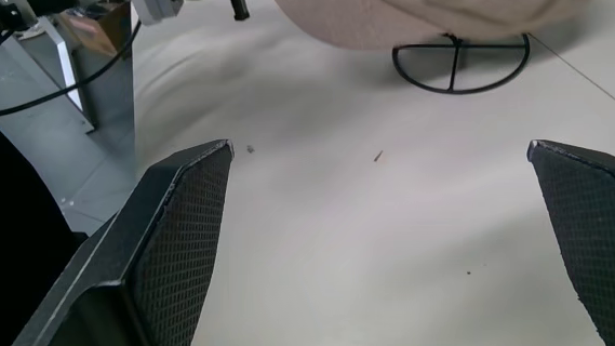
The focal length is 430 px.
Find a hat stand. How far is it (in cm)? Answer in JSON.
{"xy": [524, 48], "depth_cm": 37.5}
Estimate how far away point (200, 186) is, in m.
0.080
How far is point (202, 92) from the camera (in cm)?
42.7
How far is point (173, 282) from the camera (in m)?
0.067
